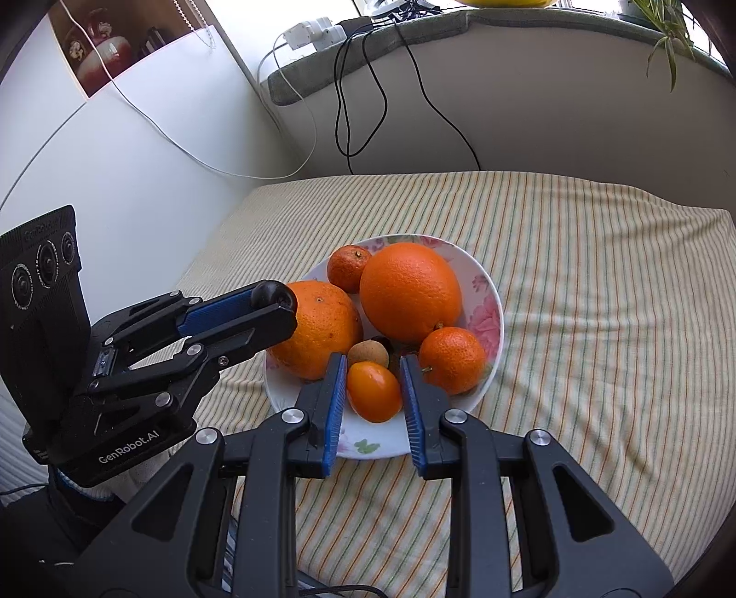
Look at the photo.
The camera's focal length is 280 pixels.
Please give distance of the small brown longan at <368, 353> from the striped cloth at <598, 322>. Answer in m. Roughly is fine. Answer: 0.16m.
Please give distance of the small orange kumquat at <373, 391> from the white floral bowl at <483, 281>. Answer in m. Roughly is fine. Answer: 0.11m.
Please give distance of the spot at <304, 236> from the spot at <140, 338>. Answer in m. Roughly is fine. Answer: 0.25m.
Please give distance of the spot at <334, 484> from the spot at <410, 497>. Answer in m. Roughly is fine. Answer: 0.05m.
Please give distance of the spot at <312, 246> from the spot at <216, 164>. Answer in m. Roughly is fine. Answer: 0.33m.
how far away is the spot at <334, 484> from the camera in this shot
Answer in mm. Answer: 158mm.
